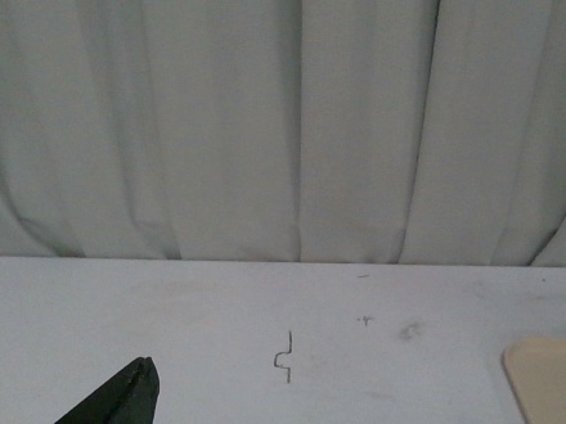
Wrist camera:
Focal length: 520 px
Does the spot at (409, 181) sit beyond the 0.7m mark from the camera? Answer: No.
